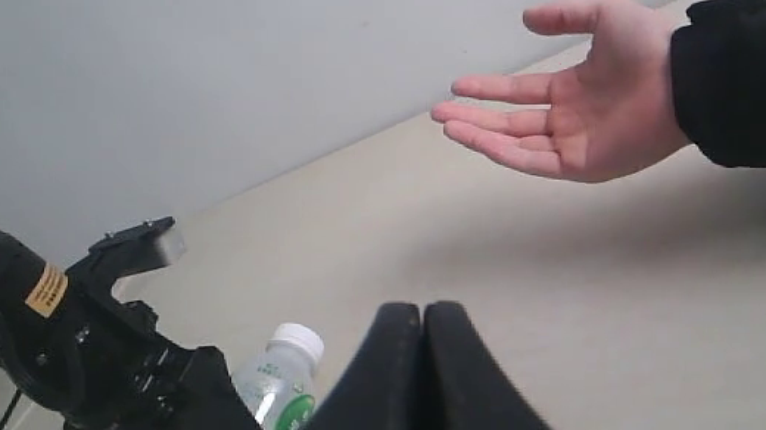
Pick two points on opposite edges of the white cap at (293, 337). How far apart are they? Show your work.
Actual span ≈ 4.0 cm
Edge pixels: (277, 327), (322, 354)
Span in pixels = sqrt((322 - 277)^2 + (354 - 327)^2) = 52 px
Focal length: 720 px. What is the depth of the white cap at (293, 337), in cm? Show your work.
Depth = focal length * actual span / span in pixels = 720 * 4.0 / 52 = 55.4 cm
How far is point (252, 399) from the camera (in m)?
0.488
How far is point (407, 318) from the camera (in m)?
0.109
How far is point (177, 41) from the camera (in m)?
0.864
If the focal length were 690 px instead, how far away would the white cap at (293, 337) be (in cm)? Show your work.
Depth = focal length * actual span / span in pixels = 690 * 4.0 / 52 = 53.1 cm
